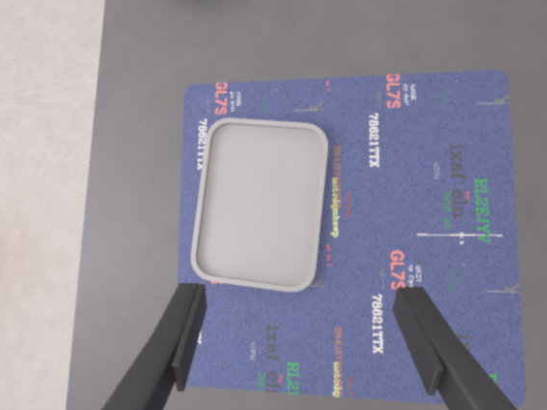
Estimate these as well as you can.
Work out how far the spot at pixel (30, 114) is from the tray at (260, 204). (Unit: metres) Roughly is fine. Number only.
1.67
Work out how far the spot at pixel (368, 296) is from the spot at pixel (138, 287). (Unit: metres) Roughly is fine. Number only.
0.29
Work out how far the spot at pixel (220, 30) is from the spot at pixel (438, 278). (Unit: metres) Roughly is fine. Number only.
0.41
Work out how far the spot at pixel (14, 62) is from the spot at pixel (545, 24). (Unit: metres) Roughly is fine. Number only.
2.05
